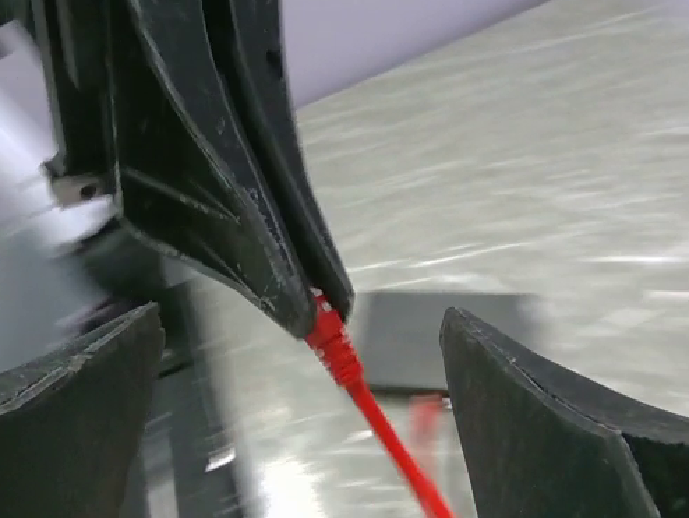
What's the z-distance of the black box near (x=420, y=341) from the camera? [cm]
The depth at the black box near (x=420, y=341) is 51 centimeters.

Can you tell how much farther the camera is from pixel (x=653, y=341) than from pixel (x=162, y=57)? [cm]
Behind pixel (x=162, y=57), at a greater camera distance, sits pixel (x=653, y=341), by 35 centimeters.

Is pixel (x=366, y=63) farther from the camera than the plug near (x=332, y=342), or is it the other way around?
From the camera's viewpoint, the farther of pixel (x=366, y=63) and the plug near (x=332, y=342) is pixel (x=366, y=63).

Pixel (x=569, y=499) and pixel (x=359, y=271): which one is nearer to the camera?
For pixel (x=569, y=499) versus pixel (x=359, y=271), closer to the camera is pixel (x=569, y=499).

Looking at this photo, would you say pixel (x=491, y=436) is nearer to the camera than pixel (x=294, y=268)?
Yep

